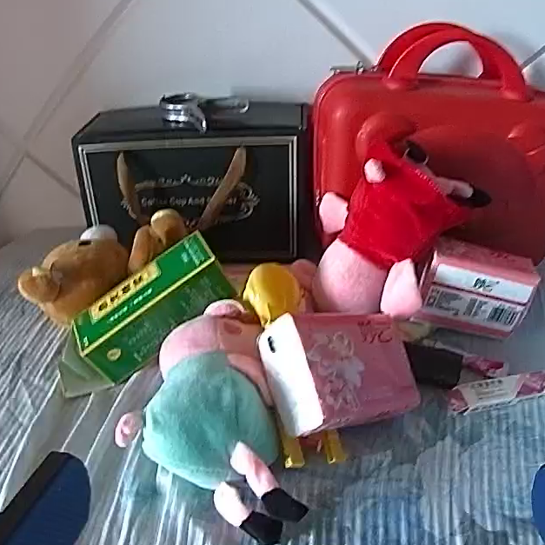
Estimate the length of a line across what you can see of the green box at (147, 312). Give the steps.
True size ≈ 15.3 cm
Edge pixels: (84, 359), (218, 261)
Size in the image = √((218 - 84)² + (359 - 261)²) = 166 px
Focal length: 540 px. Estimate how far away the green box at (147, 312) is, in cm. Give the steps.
Distance from the camera = focal length × true size / size in the image = 540 × 15.3 / 166 = 49.8 cm
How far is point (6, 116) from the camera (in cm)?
64.8
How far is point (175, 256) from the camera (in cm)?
49.2
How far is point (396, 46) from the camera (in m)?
0.55
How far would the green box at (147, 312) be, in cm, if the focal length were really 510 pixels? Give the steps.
Distance from the camera = focal length × true size / size in the image = 510 × 15.3 / 166 = 47.0 cm
